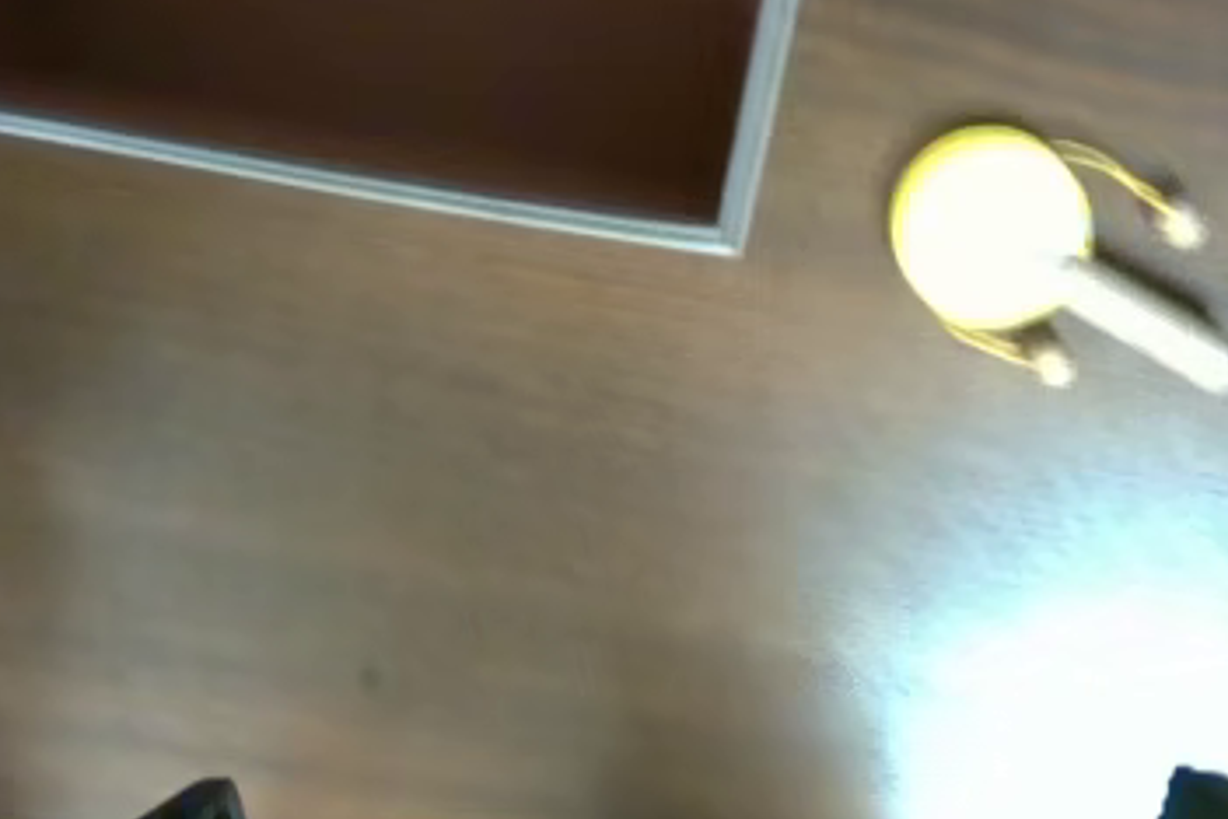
To grasp the yellow disc near (991, 204), the gripper must open about 55 millimetres.
